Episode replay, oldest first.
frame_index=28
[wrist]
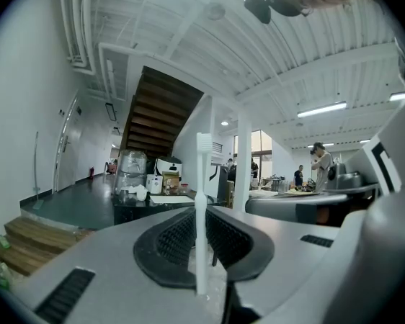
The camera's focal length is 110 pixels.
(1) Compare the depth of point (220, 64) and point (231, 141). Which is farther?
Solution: Probably point (231, 141).
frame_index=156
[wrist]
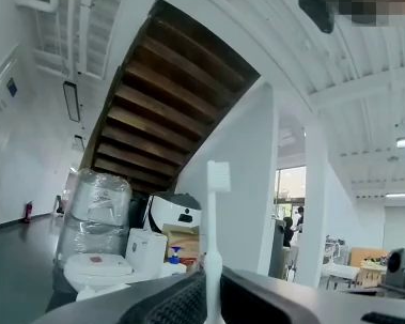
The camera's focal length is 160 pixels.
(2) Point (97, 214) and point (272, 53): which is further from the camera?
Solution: Point (272, 53), it's more distant.
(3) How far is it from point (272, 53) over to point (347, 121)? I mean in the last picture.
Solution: About 1.71 meters, straight-line.
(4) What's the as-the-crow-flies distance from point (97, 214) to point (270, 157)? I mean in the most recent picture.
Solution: The distance is about 1.52 meters.
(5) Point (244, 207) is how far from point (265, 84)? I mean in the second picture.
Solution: Roughly 1.40 meters.
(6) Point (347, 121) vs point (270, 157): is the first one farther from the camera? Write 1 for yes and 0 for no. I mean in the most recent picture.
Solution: 1
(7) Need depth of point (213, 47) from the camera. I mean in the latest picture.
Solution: The camera is 1.50 meters from point (213, 47).
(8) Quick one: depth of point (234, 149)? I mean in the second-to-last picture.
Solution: Point (234, 149) sits about 5.34 meters away.
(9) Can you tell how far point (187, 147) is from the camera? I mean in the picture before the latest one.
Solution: 2.45 meters.
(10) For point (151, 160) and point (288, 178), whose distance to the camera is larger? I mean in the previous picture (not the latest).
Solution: The more distant is point (288, 178).
